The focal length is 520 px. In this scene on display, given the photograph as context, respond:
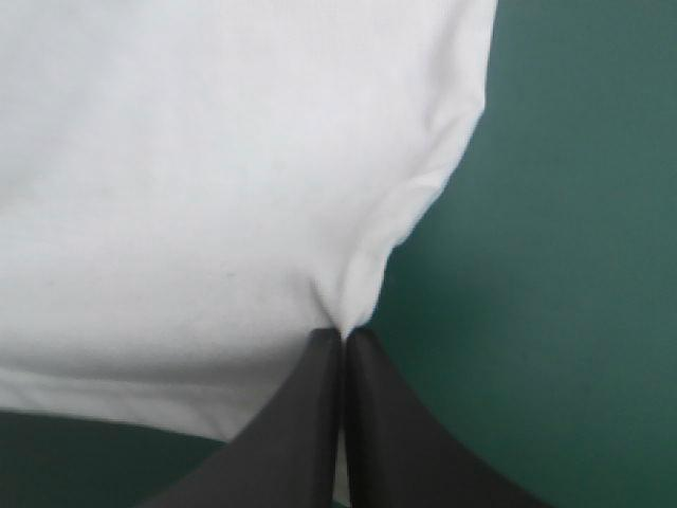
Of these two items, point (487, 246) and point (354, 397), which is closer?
point (354, 397)

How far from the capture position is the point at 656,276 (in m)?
0.190

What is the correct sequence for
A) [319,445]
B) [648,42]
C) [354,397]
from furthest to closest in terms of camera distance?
1. [648,42]
2. [354,397]
3. [319,445]

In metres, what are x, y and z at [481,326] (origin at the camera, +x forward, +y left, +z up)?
(0.191, -0.053, -0.035)

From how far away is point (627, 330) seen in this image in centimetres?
19.0

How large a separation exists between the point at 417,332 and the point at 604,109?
0.103 m

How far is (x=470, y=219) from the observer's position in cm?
19.3

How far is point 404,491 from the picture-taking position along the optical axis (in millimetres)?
62

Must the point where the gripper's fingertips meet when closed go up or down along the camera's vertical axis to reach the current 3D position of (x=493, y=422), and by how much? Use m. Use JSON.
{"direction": "down", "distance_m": 0.038}

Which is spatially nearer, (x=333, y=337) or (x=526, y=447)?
(x=333, y=337)

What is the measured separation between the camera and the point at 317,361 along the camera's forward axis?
100mm

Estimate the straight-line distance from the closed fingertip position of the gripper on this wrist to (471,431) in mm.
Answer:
94

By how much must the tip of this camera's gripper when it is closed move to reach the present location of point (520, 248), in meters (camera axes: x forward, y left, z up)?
(0.070, -0.066, 0.025)

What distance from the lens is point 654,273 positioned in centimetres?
19.0

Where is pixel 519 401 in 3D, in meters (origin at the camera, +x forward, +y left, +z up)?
(0.190, -0.066, -0.062)

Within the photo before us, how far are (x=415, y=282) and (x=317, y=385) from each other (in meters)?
0.107

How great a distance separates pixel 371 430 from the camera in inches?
3.15

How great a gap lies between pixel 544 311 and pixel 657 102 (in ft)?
0.270

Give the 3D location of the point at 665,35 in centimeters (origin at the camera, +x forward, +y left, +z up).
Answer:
(18.0, -11.2, 6.6)

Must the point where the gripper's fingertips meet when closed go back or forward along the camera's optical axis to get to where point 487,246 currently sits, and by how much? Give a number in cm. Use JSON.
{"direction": "forward", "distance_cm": 7.0}

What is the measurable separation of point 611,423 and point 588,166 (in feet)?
0.301

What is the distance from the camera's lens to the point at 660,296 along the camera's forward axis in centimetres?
19.0

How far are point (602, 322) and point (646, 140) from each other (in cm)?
6.6

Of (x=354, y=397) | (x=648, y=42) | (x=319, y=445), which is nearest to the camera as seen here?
(x=319, y=445)

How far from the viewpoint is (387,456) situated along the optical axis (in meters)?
0.071

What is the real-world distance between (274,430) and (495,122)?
14.5 centimetres

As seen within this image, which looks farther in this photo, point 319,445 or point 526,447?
point 526,447
